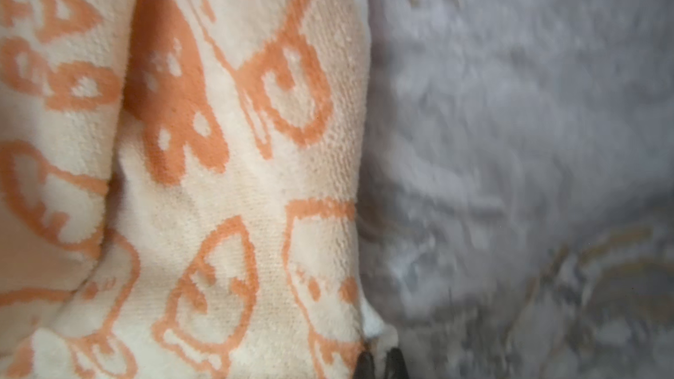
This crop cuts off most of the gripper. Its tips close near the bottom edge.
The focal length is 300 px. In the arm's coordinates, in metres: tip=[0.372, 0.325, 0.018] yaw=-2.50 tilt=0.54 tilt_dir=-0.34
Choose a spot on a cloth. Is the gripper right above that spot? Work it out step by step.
Cloth: at (170, 68)
Spot straight below the gripper: (374, 367)
Offset right in the image ≈ -0.071 m
Offset up in the image ≈ 0.093 m
Image right, in the arm's axes = (cos(yaw), sin(yaw)) = (cos(-2.50), sin(-2.50)) = (-0.801, -0.598)
Image up, in the arm's axes = (-sin(yaw), cos(yaw)) = (0.598, -0.801)
Move = offset right * image right + offset up * image up = -0.071 * (-0.801, -0.598) + 0.093 * (0.598, -0.801) = (0.112, -0.032) m
Target = tip + move = (0.372, 0.325) + (0.112, -0.032) = (0.484, 0.293) m
Distance to move = sqrt(0.112^2 + (-0.032)^2) = 0.116 m
Lined up (within 0.02 m)? 0.116 >= 0.02, so no
